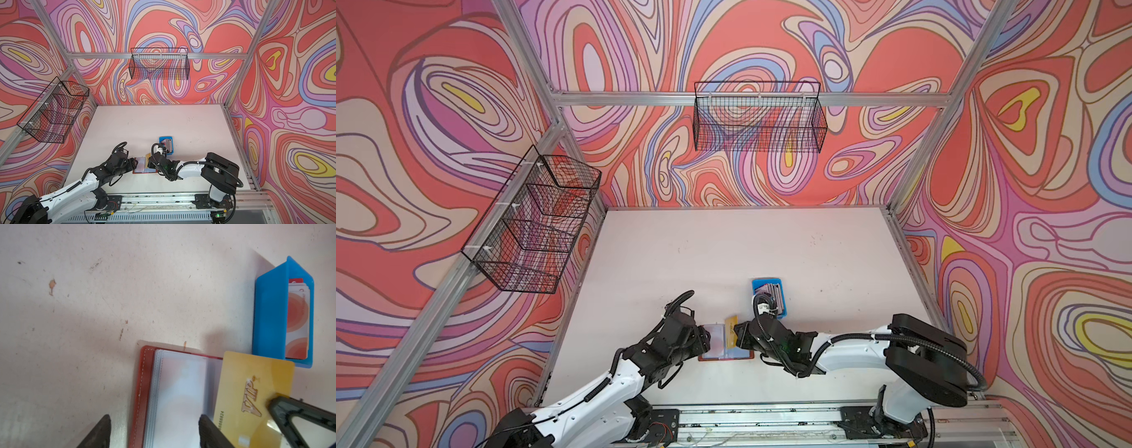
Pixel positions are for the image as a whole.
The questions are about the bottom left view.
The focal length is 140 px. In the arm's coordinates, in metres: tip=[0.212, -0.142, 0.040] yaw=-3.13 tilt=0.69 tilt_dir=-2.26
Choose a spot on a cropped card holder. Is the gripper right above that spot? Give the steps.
Cropped card holder: pixel (178, 405)
Where the gripper would land: (138, 410)
Offset right in the image ≈ 0.036 m
Offset up in the image ≈ 0.000 m
Image right, in the arm's axes = (cos(yaw), sin(yaw)) = (cos(-3.13), sin(-3.13)) = (-1.000, -0.012)
Image up, in the arm's axes = (-sin(yaw), cos(yaw)) = (0.012, -1.000)
Move = offset right · image right + offset up · image up = 0.036 · (-1.000, -0.012) + 0.000 · (0.012, -1.000) = (-0.036, 0.000) m
Goal = tip + move = (0.212, -0.142) + (-0.036, 0.000) = (0.176, -0.142) m
Distance to move = √((-0.036)² + 0.000²) = 0.036 m
Lined up (within 0.02 m)? 0.036 ≥ 0.02, so no
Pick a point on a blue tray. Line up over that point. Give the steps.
Blue tray: pixel (268, 309)
Where the gripper would land: (138, 410)
Offset right in the image ≈ 0.179 m
Offset up in the image ≈ 0.099 m
Image right, in the arm's axes = (cos(yaw), sin(yaw)) = (cos(-3.13), sin(-3.13)) = (-1.000, -0.012)
Image up, in the arm's axes = (-sin(yaw), cos(yaw)) = (0.012, -1.000)
Move = offset right · image right + offset up · image up = 0.179 · (-1.000, -0.012) + 0.099 · (0.012, -1.000) = (-0.178, -0.101) m
Goal = tip + move = (0.212, -0.142) + (-0.178, -0.101) = (0.034, -0.243) m
Distance to move = √((-0.178)² + (-0.101)²) = 0.205 m
Lined up to begin with (within 0.02 m)? 0.205 ≥ 0.02, so no
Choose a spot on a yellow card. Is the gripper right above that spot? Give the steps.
Yellow card: pixel (251, 398)
Where the gripper would land: (138, 410)
Offset right in the image ≈ 0.090 m
Offset up in the image ≈ 0.006 m
Image right, in the arm's axes = (cos(yaw), sin(yaw)) = (cos(-3.13), sin(-3.13)) = (-1.000, -0.012)
Image up, in the arm's axes = (-sin(yaw), cos(yaw)) = (0.012, -1.000)
Move = offset right · image right + offset up · image up = 0.090 · (-1.000, -0.012) + 0.006 · (0.012, -1.000) = (-0.090, -0.007) m
Goal = tip + move = (0.212, -0.142) + (-0.090, -0.007) = (0.122, -0.149) m
Distance to move = √((-0.090)² + (-0.007)²) = 0.090 m
Lined up (within 0.02 m)? 0.090 ≥ 0.02, so no
